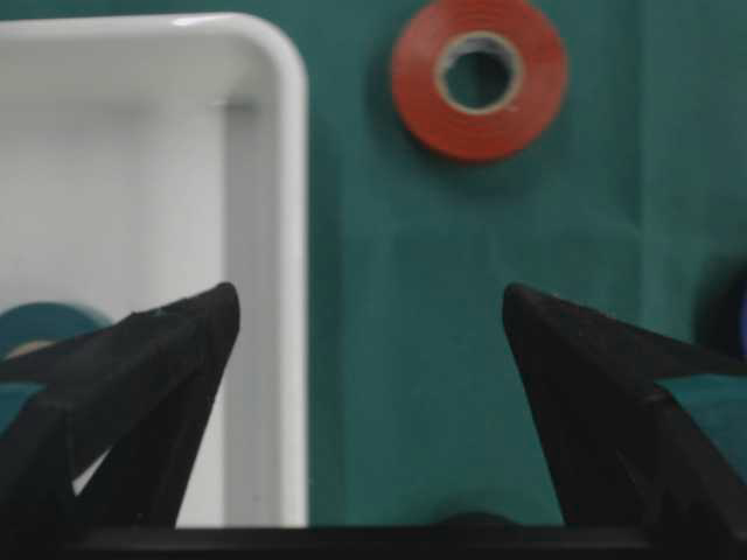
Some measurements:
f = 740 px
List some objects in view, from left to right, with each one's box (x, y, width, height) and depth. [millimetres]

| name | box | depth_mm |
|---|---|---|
| white plastic tray | [0, 14, 307, 512] | 344 |
| blue round object | [0, 302, 111, 57] | 319 |
| red tape roll | [392, 0, 176, 162] | 322 |

